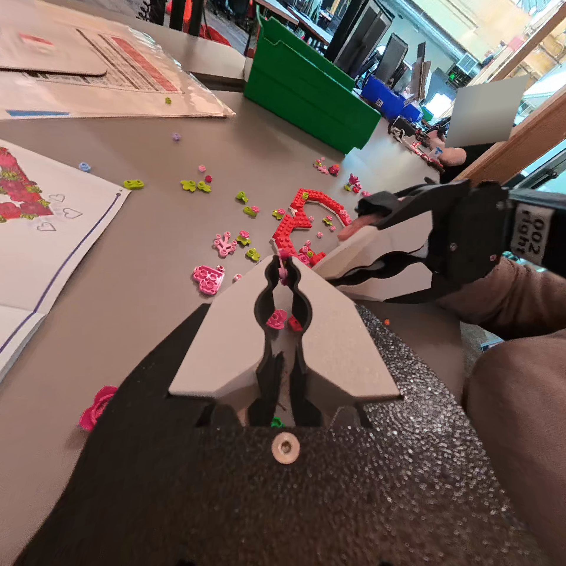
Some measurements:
Input: Compute the depth of the point at (400, 6) in camera coordinates. Use a full sentence.
Output: The z-distance from the camera to the point at (400, 6) is 4550 mm.
Input: Is the point at (416, 517) or the point at (511, 488) the nearer one? Use a full sentence.
Output: For the point at (416, 517) versus the point at (511, 488), closer to the camera is the point at (416, 517).
Input: Which is nearest the camera out of the point at (161, 1) and the point at (202, 365)? Use a full sentence.
Output: Of the point at (161, 1) and the point at (202, 365), nearest the camera position is the point at (202, 365).
